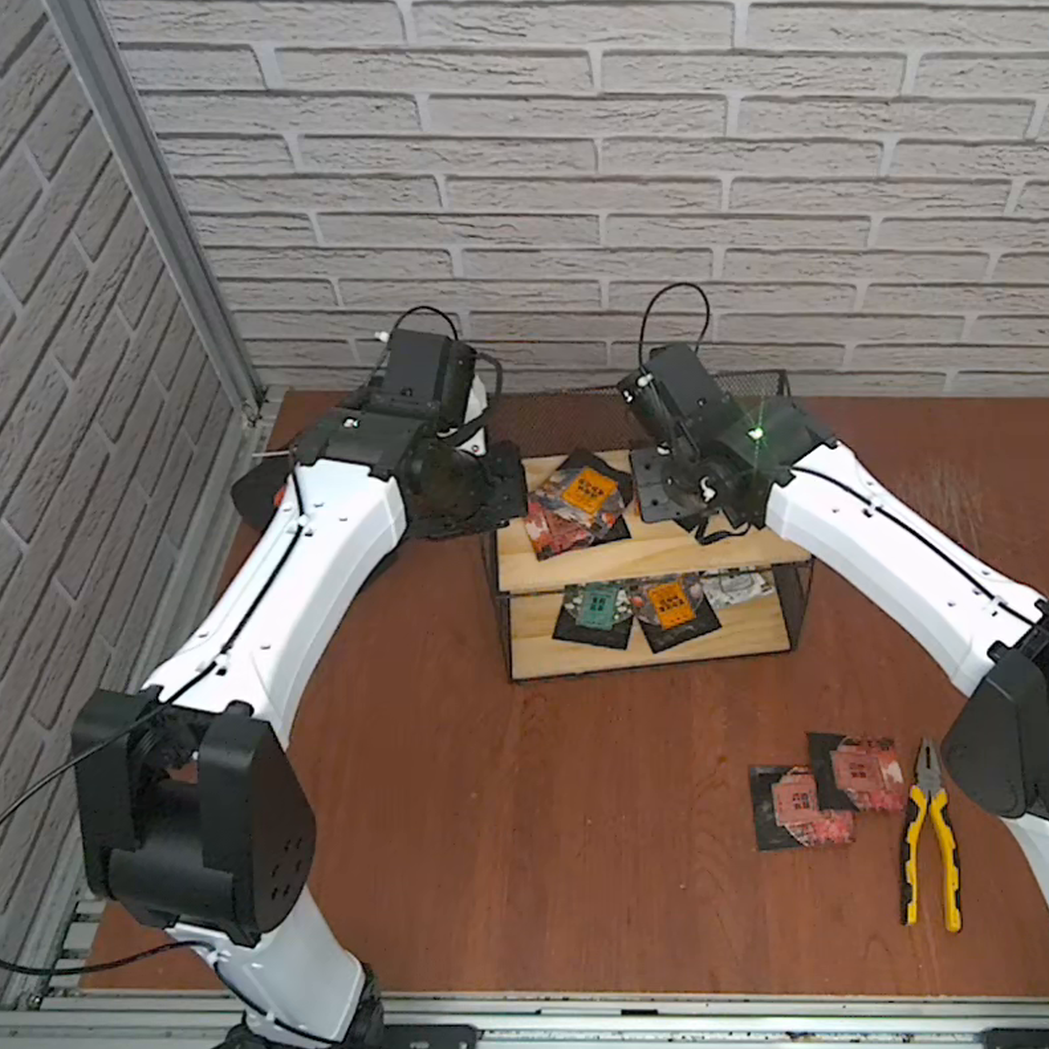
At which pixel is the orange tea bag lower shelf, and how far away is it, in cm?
(671, 610), 100.3 cm
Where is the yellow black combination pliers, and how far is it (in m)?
(922, 809), 0.881 m
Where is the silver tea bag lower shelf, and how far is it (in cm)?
(728, 586), 102.6 cm
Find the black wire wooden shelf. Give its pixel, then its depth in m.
(582, 584), 0.863 m
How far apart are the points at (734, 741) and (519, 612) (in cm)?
26.5
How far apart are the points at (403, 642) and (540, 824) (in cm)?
25.0
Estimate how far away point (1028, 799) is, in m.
0.576
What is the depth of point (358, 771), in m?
0.920
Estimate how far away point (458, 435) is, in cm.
74.9
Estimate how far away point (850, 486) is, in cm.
62.0
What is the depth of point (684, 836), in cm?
88.1
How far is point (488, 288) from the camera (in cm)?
114.5
